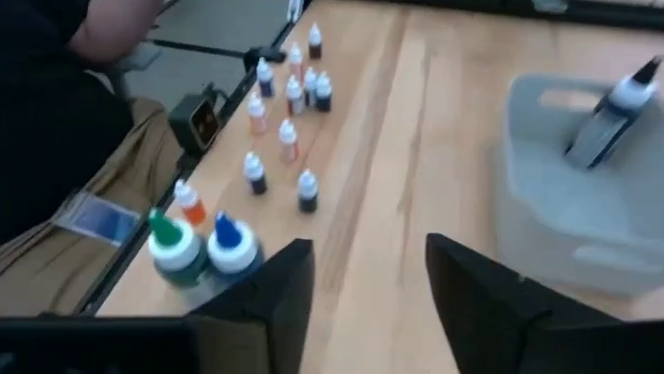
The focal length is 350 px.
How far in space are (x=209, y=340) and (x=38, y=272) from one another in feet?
2.106

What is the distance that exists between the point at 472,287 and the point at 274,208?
28.1cm

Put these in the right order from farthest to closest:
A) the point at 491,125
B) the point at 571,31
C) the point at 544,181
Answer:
the point at 571,31
the point at 491,125
the point at 544,181

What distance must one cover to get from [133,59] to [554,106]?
81.6cm

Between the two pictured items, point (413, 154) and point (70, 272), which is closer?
point (413, 154)

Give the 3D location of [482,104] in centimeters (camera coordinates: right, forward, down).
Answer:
(19.5, 44.6, -10.7)

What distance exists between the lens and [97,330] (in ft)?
0.116

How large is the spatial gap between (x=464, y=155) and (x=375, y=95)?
0.143 meters

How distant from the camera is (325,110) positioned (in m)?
0.435

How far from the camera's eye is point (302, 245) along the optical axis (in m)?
0.095

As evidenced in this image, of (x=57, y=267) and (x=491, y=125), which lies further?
(x=57, y=267)

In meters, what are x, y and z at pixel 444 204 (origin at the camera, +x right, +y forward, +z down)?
(0.113, 0.344, 0.017)

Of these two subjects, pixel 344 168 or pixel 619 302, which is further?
pixel 344 168

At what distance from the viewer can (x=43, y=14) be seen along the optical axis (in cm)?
61.6

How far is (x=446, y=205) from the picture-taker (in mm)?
343

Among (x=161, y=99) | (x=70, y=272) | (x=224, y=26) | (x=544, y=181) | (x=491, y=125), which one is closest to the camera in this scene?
(x=544, y=181)

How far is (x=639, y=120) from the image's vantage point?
1.069 feet

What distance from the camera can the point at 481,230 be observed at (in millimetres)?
324

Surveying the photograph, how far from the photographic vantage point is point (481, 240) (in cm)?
31.7

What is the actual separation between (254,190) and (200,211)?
0.177 feet

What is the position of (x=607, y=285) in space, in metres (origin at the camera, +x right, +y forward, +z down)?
(0.219, 0.270, 0.078)

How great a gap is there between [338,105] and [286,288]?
0.394 m

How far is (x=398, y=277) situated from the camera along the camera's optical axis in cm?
29.5
